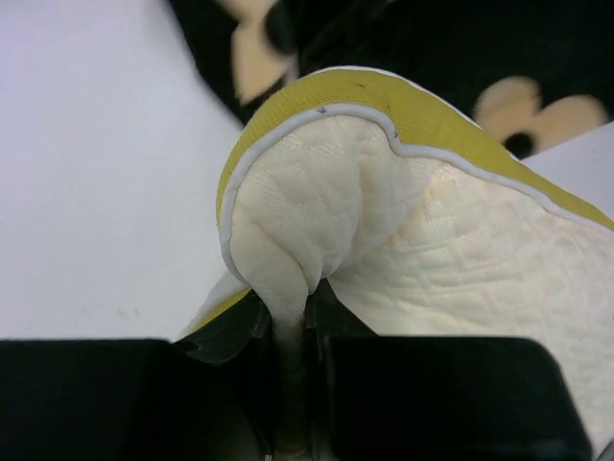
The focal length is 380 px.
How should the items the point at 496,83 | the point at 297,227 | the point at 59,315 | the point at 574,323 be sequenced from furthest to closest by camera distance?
1. the point at 59,315
2. the point at 496,83
3. the point at 574,323
4. the point at 297,227

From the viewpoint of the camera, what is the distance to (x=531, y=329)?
162mm

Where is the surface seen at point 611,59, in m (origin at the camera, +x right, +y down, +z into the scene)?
(0.193, -0.110, 0.233)

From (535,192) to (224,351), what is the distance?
0.475 ft

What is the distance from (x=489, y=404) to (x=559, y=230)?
161 mm

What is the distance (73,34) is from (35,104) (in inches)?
2.57

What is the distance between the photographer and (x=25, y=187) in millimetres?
319

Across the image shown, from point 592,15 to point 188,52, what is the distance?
0.267 metres

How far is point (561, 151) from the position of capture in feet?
0.877

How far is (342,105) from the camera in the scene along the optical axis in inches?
4.65

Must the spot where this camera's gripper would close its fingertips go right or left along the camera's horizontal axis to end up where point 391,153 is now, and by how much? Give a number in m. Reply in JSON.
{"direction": "right", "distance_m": 0.036}

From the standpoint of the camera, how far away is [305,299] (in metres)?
0.115

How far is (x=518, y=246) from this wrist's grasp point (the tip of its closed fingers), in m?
0.096

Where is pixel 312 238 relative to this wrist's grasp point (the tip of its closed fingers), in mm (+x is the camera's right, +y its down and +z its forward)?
(8, -15, -29)

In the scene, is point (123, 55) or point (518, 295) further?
point (123, 55)

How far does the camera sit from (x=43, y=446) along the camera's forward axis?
0.029m

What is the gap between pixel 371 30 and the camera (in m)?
0.258

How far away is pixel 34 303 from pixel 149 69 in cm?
25.0

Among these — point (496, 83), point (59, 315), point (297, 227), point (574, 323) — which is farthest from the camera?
point (59, 315)

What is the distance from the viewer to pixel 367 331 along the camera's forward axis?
0.084 m

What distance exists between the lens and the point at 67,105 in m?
0.292

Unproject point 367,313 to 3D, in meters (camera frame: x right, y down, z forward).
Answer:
(0.025, 0.033, 0.153)

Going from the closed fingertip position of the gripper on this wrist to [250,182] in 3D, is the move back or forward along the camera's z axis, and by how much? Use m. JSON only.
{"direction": "back", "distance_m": 0.037}

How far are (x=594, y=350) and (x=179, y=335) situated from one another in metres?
0.308

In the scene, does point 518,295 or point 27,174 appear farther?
point 27,174

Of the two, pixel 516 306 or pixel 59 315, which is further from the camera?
pixel 59 315

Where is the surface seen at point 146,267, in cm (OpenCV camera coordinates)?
(-14.1, 3.0, 33.0)
